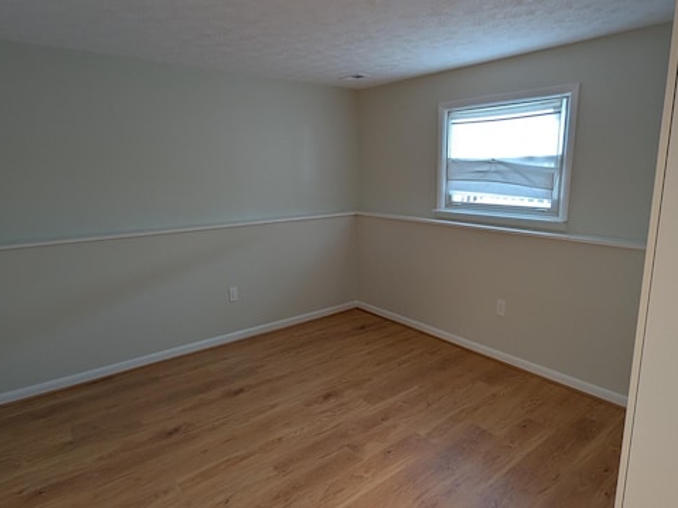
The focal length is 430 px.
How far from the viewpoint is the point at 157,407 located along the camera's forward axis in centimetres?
274

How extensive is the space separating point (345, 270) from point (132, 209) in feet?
6.95

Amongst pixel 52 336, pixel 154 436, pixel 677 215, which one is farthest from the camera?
pixel 52 336

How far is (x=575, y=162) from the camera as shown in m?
2.76

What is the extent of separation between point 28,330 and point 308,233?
7.44 feet

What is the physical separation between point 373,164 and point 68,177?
8.47 feet

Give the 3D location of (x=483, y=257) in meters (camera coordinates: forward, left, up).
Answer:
(3.32, -1.13, -0.03)

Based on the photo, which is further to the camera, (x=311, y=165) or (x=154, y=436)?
(x=311, y=165)

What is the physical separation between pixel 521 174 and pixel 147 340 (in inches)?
121

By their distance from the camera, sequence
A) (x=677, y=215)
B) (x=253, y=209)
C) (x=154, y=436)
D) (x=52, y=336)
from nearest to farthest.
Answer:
1. (x=677, y=215)
2. (x=154, y=436)
3. (x=52, y=336)
4. (x=253, y=209)

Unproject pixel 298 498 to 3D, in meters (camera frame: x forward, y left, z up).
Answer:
(1.96, 0.18, -1.12)

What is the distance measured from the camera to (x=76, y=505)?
6.39ft

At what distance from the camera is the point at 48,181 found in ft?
9.25

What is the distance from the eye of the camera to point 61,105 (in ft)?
9.17

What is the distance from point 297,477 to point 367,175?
299cm

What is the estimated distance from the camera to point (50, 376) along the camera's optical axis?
116 inches

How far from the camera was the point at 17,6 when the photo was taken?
6.59 ft

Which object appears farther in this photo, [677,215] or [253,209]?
[253,209]

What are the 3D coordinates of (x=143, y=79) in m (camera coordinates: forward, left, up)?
(3.07, 1.39, 1.24)

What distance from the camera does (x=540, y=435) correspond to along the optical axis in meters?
2.37

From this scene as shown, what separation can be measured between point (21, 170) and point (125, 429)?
1732mm

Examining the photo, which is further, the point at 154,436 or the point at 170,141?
the point at 170,141

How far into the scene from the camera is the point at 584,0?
76.5 inches
